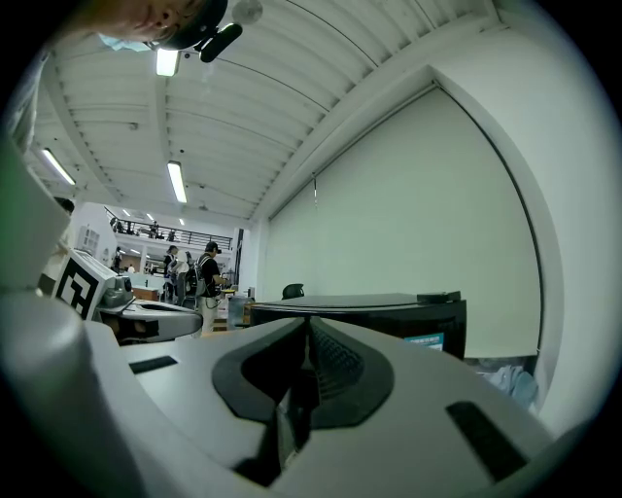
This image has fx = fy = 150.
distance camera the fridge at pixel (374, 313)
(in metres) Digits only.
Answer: 0.210
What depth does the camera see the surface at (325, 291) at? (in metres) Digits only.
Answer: 1.499
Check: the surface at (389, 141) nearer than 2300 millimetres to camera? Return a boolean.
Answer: True
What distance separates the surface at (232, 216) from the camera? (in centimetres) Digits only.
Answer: 376.3
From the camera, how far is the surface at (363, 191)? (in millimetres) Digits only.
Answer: 1258
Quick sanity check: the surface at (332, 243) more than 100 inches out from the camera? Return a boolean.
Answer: False
